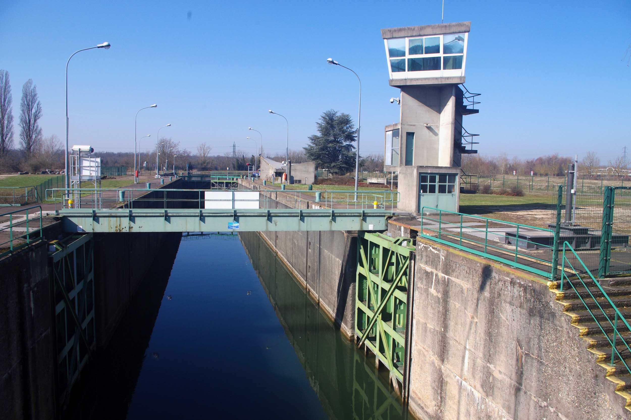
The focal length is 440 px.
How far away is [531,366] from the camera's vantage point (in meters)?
7.51

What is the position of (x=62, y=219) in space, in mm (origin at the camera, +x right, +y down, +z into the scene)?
(-7132, 271, 12555)

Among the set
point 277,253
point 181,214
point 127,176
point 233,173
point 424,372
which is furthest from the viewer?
point 233,173

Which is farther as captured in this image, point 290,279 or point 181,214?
point 290,279

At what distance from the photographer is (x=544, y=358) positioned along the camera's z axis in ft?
23.8

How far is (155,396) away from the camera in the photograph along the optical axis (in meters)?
12.9

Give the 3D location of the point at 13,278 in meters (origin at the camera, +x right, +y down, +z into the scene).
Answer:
(-5.75, 1.30, 8.47)

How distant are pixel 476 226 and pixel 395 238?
316 centimetres

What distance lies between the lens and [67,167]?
17484mm

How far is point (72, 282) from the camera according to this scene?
12.5 m

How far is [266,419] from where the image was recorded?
38.4 ft

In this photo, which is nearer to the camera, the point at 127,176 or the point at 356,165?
the point at 356,165

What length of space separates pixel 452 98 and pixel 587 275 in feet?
40.9

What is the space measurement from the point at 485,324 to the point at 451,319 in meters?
1.24

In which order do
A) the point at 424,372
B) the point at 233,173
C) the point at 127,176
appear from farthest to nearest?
the point at 233,173
the point at 127,176
the point at 424,372

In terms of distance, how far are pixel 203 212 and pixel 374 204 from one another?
20.3ft

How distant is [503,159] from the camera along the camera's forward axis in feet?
230

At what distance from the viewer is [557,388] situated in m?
6.96

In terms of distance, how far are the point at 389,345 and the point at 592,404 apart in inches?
293

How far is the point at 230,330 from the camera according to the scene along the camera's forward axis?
17.8m

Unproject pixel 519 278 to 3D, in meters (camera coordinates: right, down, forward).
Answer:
(3.65, 1.22, 7.96)

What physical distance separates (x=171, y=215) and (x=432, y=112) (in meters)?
12.4

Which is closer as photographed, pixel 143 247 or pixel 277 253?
pixel 143 247
